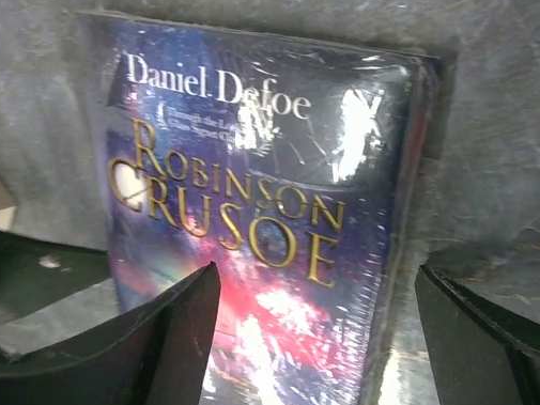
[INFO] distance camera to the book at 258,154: 15 cm
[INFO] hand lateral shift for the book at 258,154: left 2 cm
